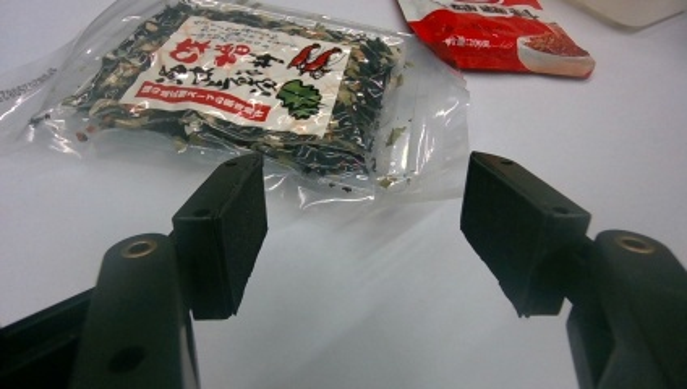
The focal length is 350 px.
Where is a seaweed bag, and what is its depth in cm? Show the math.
Location: (247, 76)
Endpoints: (69, 58), (465, 144)
Apparent size = √((465 - 69)² + (144 - 58)²) = 405 px
True size ≈ 25.1 cm
Distance = focal length × true size / apparent size = 350 × 25.1 / 405 = 21.7 cm
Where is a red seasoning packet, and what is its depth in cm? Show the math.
Location: (488, 34)
Endpoints: (412, 28), (570, 40)
Apparent size = √((570 - 412)² + (40 - 28)²) = 158 px
True size ≈ 12.8 cm
Distance = focal length × true size / apparent size = 350 × 12.8 / 158 = 28.4 cm
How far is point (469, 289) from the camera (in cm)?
16.6
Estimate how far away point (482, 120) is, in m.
0.239
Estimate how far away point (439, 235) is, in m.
0.182
